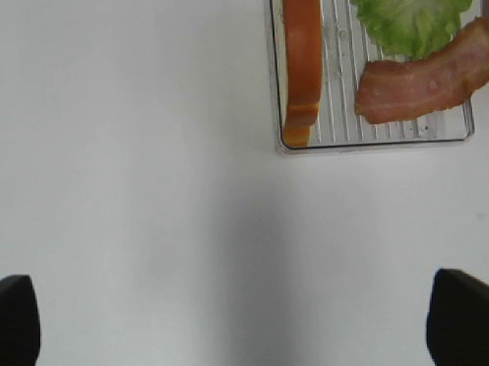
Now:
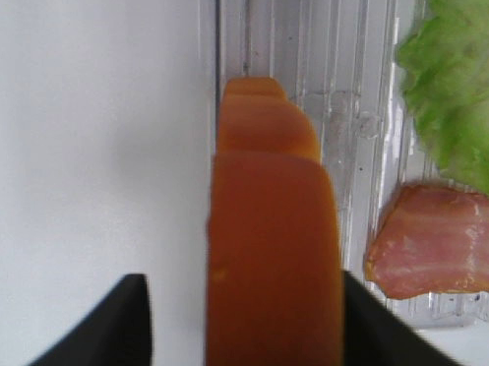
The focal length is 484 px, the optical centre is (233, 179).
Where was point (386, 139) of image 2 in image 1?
[353, 39]
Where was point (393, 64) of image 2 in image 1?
[350, 4]
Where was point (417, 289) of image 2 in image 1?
[386, 117]
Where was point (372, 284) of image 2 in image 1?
[360, 117]
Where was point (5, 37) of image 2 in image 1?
[166, 1]
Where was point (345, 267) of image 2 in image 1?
[344, 110]
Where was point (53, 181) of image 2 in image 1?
[187, 67]
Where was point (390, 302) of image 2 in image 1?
[372, 127]
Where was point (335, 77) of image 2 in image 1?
[322, 12]
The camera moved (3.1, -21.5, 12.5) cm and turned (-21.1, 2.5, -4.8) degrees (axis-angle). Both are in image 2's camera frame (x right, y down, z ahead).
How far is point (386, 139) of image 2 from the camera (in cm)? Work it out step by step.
In image 1: (353, 39)
Lens distortion: small
With the camera's turn undone = (353, 39) rotated by (21.1, -2.5, 4.8) degrees = (374, -172)
Disparity in y = -172 - 139 = -311 px
Pixels from centre = -172 - 179 = -351 px
Depth = (focal length * move down - pixels from centre * move ahead) / disparity = (484 * (-21.5) - (-351) * 12.5) / (-311) = (-10406 - (-4387.5)) / (-311) = -6018.5 / (-311) = 19.4 cm
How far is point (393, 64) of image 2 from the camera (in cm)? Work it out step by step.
In image 1: (350, 4)
Lens distortion: small
With the camera's turn undone = (350, 4) rotated by (21.1, -2.5, 4.8) degrees = (379, -224)
Disparity in y = -224 - 64 = -288 px
Pixels from centre = -224 - 179 = -403 px
Depth = (focal length * move down - pixels from centre * move ahead) / disparity = (484 * (-21.5) - (-403) * 12.5) / (-288) = (-10406 - (-5037.5)) / (-288) = -5368.5 / (-288) = 18.6 cm
